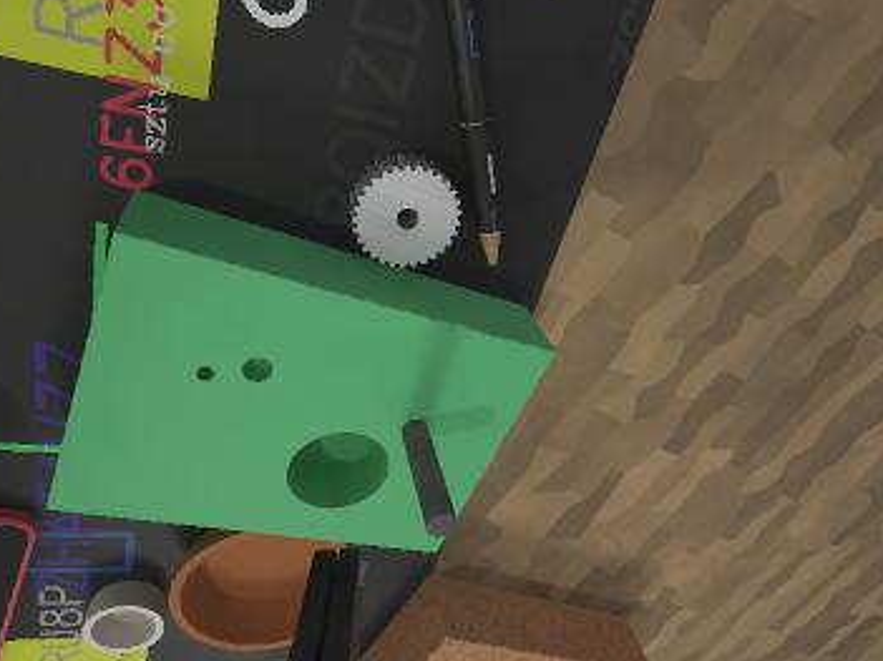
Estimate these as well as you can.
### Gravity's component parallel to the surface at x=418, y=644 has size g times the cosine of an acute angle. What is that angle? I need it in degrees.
1°.

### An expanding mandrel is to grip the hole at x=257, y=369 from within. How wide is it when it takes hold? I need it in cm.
1.1 cm.

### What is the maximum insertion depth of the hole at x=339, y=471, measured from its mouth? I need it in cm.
2.4 cm.

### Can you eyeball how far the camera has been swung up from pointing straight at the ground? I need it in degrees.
36°.

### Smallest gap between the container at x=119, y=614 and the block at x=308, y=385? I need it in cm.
7.9 cm.

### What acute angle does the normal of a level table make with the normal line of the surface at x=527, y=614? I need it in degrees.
90°.

